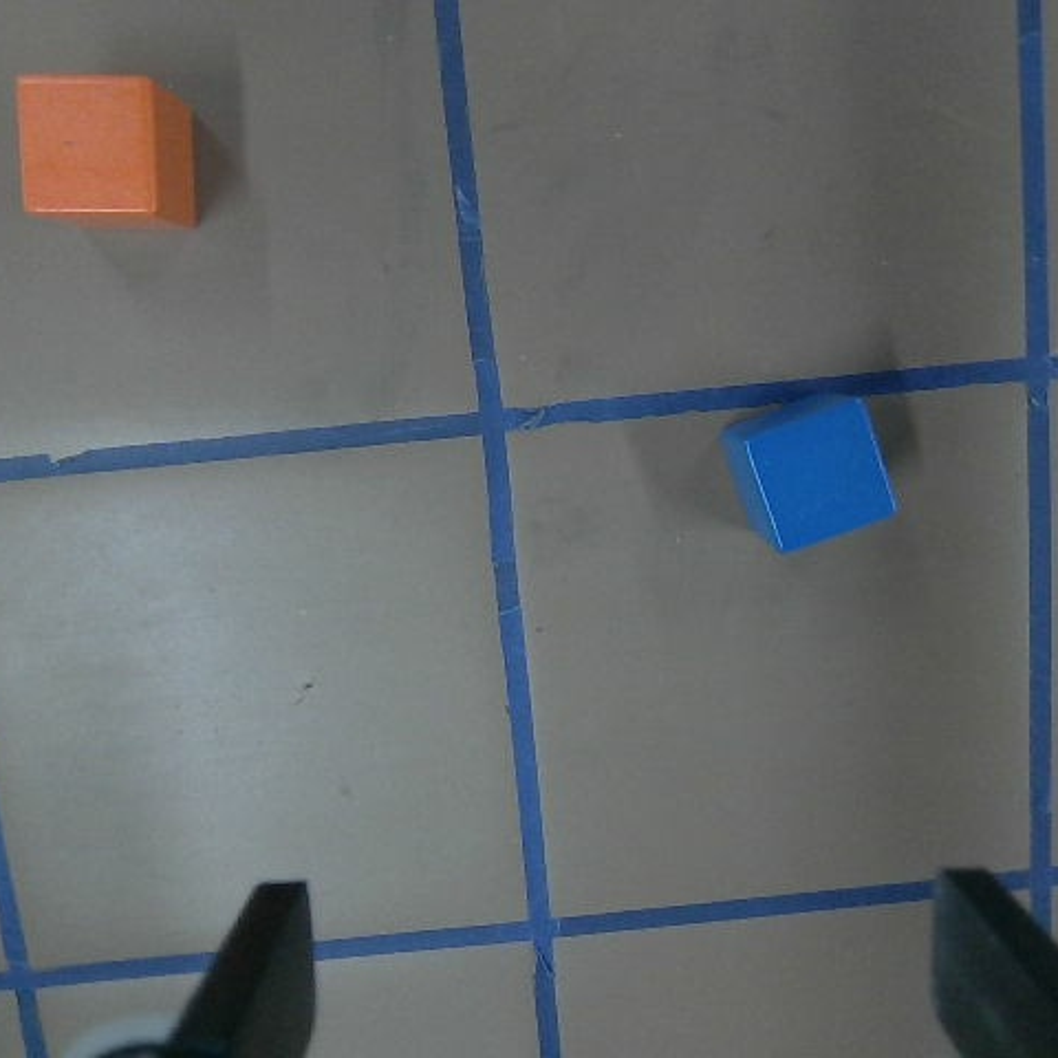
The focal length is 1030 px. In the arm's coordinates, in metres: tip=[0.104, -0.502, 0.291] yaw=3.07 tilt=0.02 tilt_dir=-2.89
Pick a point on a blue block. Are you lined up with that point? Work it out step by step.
Blue block: at (807, 461)
Where the gripper would land: (555, 591)
Error right in the picture ≈ 0.097 m
Error up in the picture ≈ 0.057 m
Picture right, in the arm's axes = (cos(yaw), sin(yaw)) = (cos(3.07), sin(3.07)) = (-0.997, 0.072)
Picture up, in the arm's axes = (-sin(yaw), cos(yaw)) = (-0.072, -0.997)
Move = error right × picture right + error up × picture up = 0.097 × (-0.997, 0.072) + 0.057 × (-0.072, -0.997) = (-0.101, -0.050) m
New position = tip + move = (0.104, -0.502) + (-0.101, -0.050) = (0.003, -0.552) m
Length of the move = √((-0.101)² + (-0.050)²) = 0.113 m
Lined up (within 0.02 m)? 0.113 ≥ 0.02, so no
